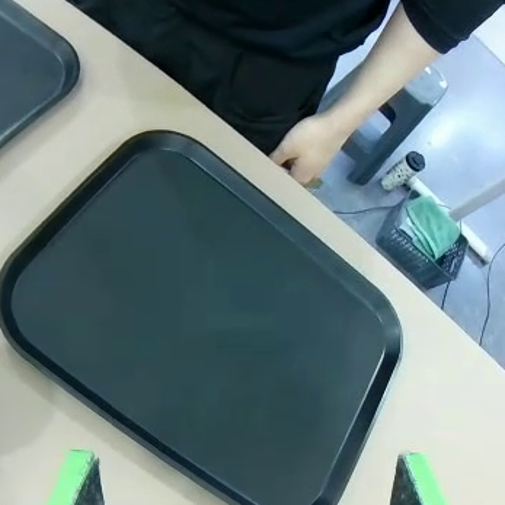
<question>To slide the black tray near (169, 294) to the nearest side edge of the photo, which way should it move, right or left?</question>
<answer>left</answer>
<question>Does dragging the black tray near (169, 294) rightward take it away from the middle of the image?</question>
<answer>no</answer>
